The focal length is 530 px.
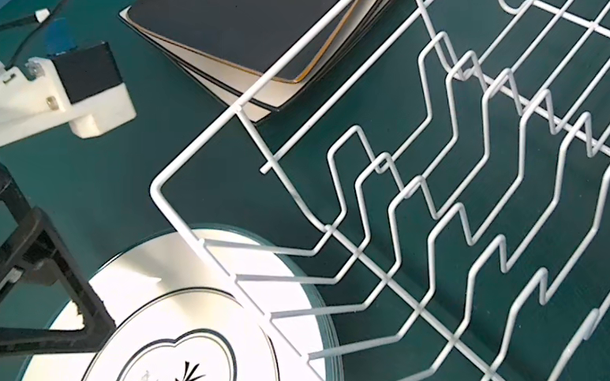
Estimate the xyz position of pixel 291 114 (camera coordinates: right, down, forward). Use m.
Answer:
(-0.008, -0.060, 0.428)

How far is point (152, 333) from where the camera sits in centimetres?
37.5

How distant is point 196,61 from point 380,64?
156 millimetres

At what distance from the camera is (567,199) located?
0.317 metres

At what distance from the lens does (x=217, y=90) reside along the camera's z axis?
1.473 feet

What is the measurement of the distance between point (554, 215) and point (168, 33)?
34.2 centimetres

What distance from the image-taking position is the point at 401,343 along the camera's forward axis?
0.329 metres

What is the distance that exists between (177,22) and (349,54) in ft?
0.510

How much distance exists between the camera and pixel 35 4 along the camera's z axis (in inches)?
24.80

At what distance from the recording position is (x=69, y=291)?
12.30 inches

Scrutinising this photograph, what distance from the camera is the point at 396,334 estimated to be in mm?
331

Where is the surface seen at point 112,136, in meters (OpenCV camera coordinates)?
(-0.165, -0.050, 0.490)

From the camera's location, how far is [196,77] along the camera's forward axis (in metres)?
0.466

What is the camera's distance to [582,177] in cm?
31.7

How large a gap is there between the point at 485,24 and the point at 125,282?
0.316 metres

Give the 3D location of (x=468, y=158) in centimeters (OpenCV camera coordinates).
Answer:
(11.4, -2.2, 35.4)
